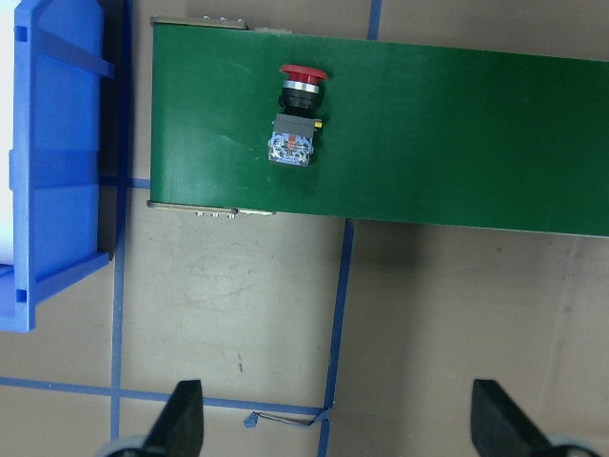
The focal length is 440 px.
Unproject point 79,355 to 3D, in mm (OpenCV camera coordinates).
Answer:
(-252, 139, 489)

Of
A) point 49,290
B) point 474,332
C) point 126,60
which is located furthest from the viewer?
point 474,332

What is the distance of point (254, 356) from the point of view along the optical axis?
48.8cm

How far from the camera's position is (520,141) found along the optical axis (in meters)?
0.382

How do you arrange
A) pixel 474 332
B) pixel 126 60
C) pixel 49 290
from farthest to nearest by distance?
pixel 474 332, pixel 126 60, pixel 49 290

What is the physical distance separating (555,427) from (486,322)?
15.3cm

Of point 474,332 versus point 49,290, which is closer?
point 49,290

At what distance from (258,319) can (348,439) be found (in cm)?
17.5

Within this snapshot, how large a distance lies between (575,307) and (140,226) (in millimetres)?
474

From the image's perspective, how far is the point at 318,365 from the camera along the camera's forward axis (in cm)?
48.9

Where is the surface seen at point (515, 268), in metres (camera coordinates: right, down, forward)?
(0.222, 0.040, 0.470)

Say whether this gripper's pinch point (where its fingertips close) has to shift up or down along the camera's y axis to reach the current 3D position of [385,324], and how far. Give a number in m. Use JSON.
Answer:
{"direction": "down", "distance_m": 0.045}

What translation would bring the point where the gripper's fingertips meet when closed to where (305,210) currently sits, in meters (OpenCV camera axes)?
(-0.013, -0.075, 0.228)

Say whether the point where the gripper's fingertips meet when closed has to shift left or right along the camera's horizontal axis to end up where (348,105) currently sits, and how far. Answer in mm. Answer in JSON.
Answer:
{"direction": "right", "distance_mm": 23}

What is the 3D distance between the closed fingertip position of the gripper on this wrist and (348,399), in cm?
36.2

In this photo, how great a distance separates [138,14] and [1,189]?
0.708 ft

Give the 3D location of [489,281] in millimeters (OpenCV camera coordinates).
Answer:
(195, 55, 472)

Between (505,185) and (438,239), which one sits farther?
(438,239)

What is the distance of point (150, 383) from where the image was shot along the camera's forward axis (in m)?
0.494

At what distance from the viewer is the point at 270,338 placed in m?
0.485

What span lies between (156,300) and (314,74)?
289 millimetres

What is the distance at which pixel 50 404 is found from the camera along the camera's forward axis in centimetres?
49.9

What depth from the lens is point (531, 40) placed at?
0.430 meters

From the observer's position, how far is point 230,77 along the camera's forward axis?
37.2cm

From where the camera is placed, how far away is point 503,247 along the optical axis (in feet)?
1.528
